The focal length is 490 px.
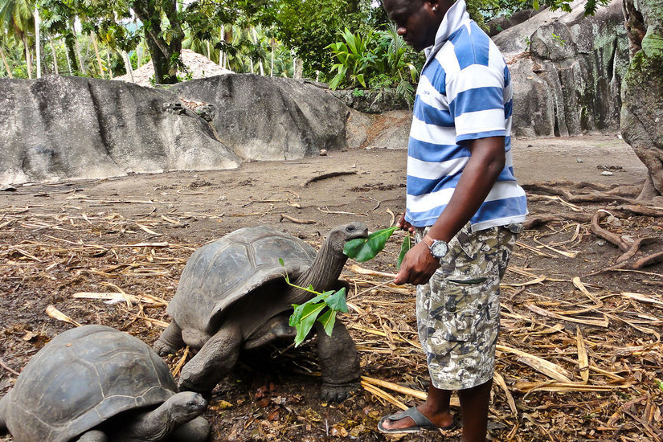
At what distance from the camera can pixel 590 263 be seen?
15.3ft

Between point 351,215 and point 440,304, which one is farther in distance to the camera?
point 351,215

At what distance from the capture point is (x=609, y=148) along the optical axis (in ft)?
38.9

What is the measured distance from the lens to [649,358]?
9.27 ft

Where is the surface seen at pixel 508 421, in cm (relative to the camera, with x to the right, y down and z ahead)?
(83, 95, 232)

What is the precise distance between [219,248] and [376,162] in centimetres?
915

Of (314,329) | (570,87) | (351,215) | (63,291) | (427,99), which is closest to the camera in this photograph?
(427,99)

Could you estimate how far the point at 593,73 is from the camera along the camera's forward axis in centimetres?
1607

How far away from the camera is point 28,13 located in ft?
106

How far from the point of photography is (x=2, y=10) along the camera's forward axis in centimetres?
3235

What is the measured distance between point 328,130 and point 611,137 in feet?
27.5

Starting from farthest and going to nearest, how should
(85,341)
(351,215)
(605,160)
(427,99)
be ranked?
(605,160), (351,215), (85,341), (427,99)

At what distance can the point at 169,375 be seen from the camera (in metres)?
2.38

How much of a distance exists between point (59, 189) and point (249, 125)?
554 centimetres

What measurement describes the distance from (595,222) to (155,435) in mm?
4956

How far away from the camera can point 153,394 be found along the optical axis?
85.6 inches

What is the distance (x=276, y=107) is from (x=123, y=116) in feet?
13.8

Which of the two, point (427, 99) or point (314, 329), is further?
point (314, 329)

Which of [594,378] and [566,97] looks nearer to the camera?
[594,378]

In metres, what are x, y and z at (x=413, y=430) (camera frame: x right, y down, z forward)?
(0.38, 0.97, 2.27)

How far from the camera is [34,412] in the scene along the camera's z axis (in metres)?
2.08

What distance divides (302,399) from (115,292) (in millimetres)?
2095

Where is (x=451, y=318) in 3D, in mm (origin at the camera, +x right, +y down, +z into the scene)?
(455, 371, 1865)
